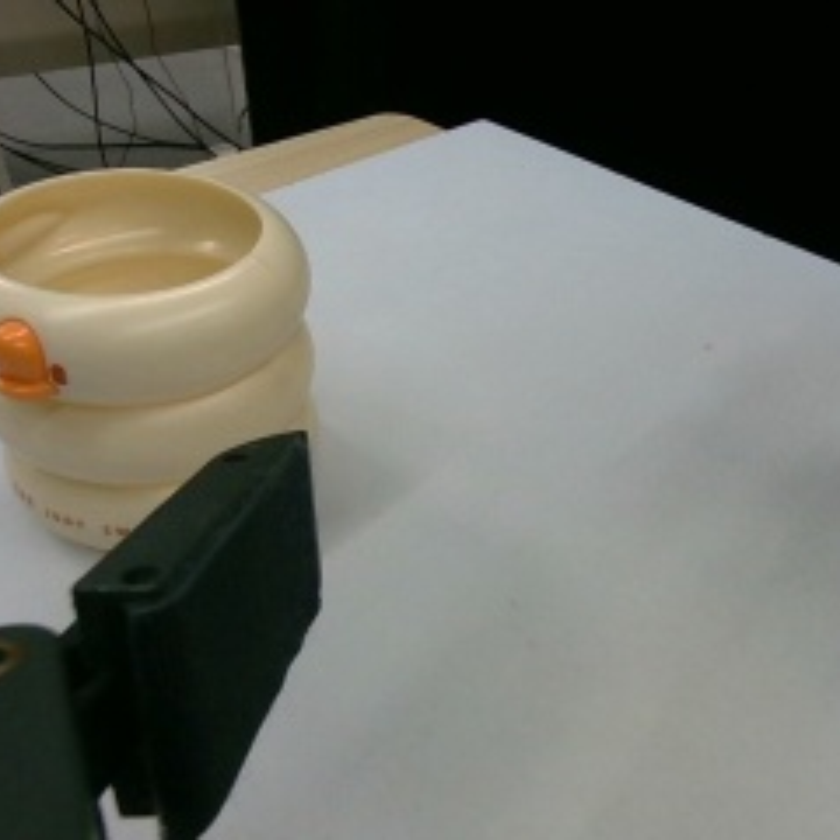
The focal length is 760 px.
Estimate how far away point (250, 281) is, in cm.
22.1
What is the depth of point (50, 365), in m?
0.20
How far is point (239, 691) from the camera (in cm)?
7.4
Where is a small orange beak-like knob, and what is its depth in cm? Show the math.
Position in the image: (12, 351)
Opposite edges: (3, 324), (28, 397)
Size in the image = √((28 − 3)² + (397 − 324)²) = 77 px
True size ≈ 1.9 cm
Depth = focal length × true size ÷ size in the image = 760 × 1.9 ÷ 77 = 18.8 cm
